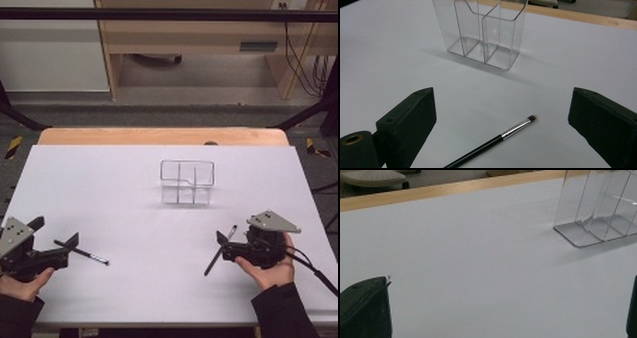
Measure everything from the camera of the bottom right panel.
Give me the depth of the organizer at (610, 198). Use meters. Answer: 0.314
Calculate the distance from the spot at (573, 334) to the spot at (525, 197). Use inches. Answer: 11.3
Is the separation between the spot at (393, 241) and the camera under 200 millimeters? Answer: No.
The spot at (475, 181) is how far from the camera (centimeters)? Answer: 55.6
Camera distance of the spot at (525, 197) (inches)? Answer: 18.3
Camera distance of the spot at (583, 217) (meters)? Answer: 0.325
